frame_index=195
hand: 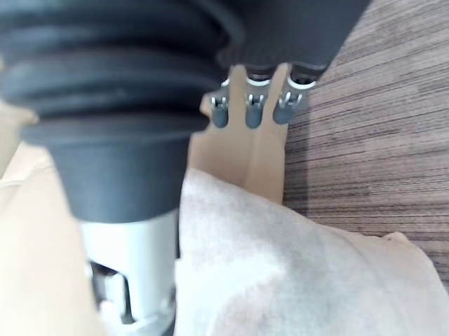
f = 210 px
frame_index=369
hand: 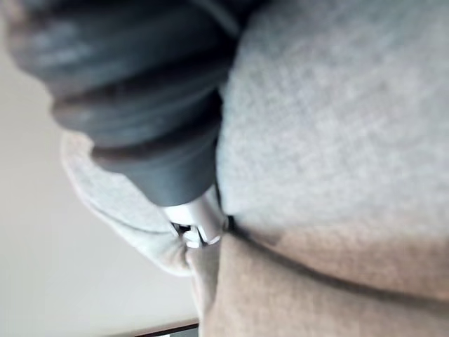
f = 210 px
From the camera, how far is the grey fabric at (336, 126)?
5.6 cm
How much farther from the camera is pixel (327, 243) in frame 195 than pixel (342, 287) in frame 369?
8.7 cm
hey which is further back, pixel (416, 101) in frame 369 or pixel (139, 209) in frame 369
pixel (139, 209) in frame 369
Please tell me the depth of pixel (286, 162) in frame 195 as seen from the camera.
51.4 cm
